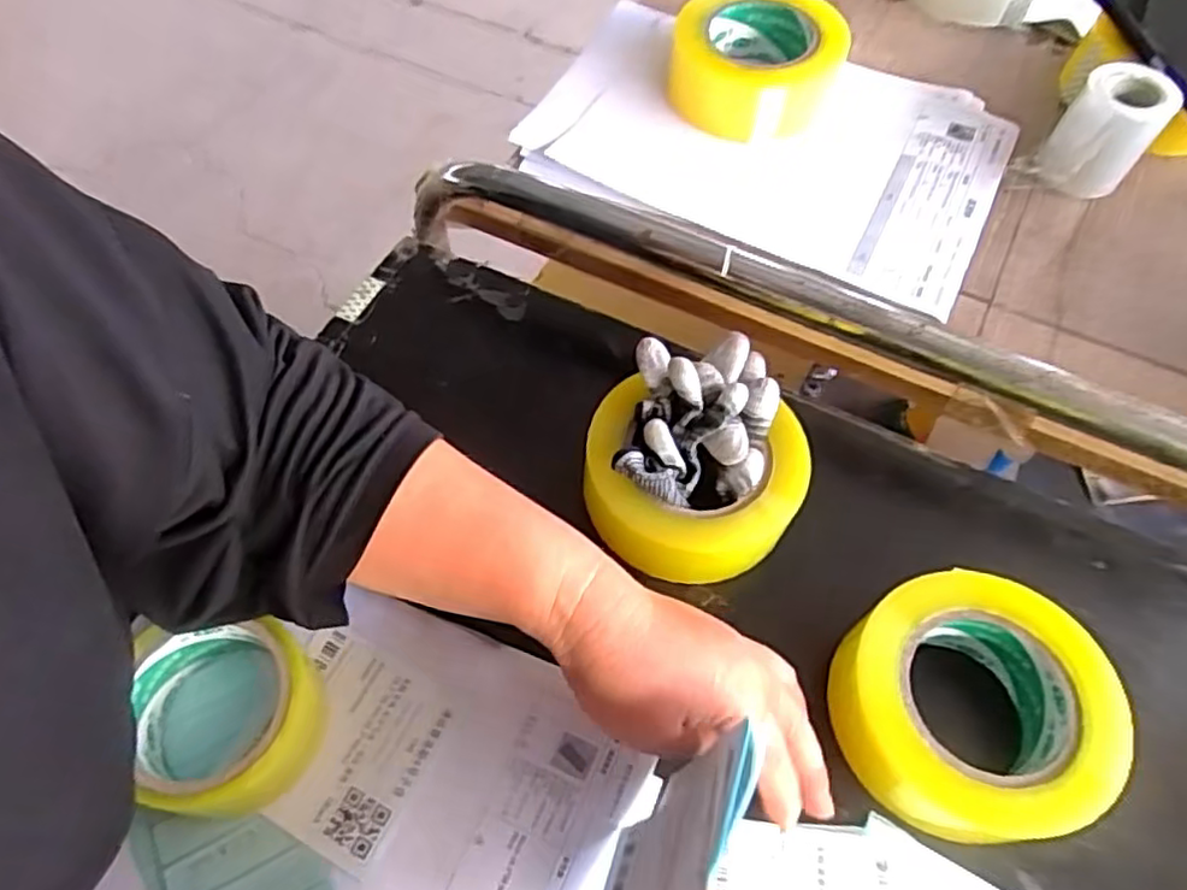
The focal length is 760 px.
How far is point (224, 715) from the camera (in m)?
0.365
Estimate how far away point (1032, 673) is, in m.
0.352
